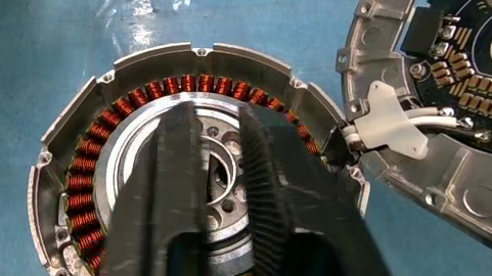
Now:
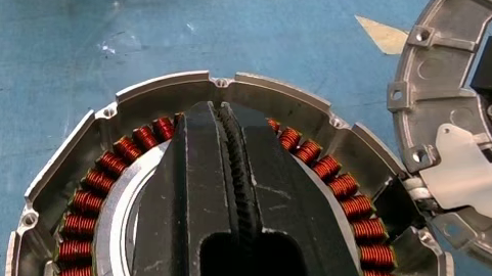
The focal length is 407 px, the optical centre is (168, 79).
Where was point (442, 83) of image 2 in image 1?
[378, 47]
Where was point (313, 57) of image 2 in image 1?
[305, 23]
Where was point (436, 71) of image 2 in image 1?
[375, 37]
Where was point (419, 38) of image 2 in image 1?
[364, 10]
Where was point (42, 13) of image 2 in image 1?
out of view
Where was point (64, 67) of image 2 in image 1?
[86, 26]
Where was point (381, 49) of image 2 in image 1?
hidden
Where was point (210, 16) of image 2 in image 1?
out of view
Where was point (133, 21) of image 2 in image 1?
out of view
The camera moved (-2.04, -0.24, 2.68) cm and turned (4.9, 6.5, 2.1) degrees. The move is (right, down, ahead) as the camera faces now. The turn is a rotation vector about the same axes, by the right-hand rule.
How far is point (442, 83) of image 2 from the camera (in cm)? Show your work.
Same point in image 1: (378, 47)
Lens distortion: small
Without the rotation = (378, 47) rotated by (-4.9, -6.5, -2.1) degrees = (321, 76)
Disparity in x = 321 - 442 = -121 px
Pixels from centre = 321 - 168 = 153 px
Depth = (focal length * move right - pixels from centre * move ahead) / disparity = (407 * (-2.04) - 153 * 2.68) / (-121) = (-830.28 - 410.04) / (-121) = -1240.32 / (-121) = 10.3 cm
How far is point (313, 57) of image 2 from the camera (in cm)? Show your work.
Same point in image 1: (305, 23)
Lens distortion: small
Without the rotation = (305, 23) rotated by (-4.9, -6.5, -2.1) degrees = (253, 55)
Disparity in x = 253 - 313 = -60 px
Pixels from centre = 253 - 168 = 85 px
Depth = (focal length * move right - pixels from centre * move ahead) / disparity = (407 * (-2.04) - 85 * 2.68) / (-60) = (-830.28 - 227.8) / (-60) = -1058.08 / (-60) = 17.6 cm
